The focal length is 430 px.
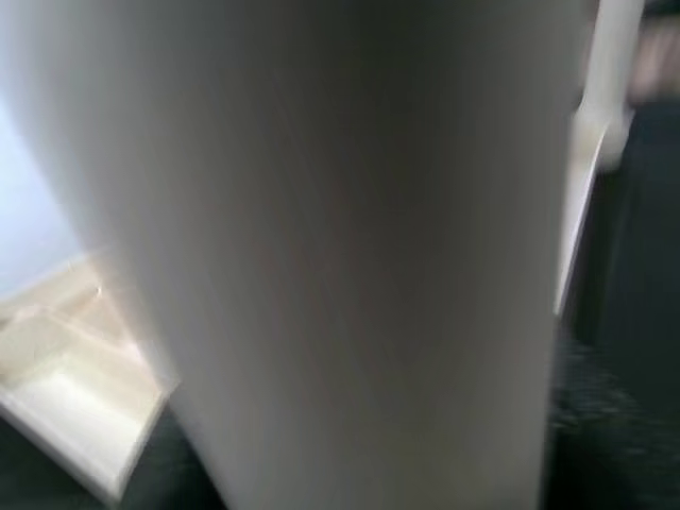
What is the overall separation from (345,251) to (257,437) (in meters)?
0.035

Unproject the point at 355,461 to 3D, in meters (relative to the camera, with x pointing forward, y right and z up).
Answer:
(0.061, 0.002, -0.030)

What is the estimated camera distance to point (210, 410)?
6.6 cm

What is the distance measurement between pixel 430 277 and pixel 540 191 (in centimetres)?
1.8

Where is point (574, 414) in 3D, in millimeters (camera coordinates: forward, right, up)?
(65, 36, -25)

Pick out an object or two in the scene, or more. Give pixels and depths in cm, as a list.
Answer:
- leg (351,244): 4.8 cm

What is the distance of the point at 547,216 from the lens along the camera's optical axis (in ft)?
0.181

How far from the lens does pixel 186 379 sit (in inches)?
2.57

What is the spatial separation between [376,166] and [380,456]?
4.0 centimetres

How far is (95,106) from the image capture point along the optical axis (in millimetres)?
50

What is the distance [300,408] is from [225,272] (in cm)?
2.1

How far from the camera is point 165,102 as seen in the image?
47 millimetres

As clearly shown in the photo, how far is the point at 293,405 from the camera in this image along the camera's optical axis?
5.8cm

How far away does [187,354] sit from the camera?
0.062 m

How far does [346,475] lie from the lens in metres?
0.063
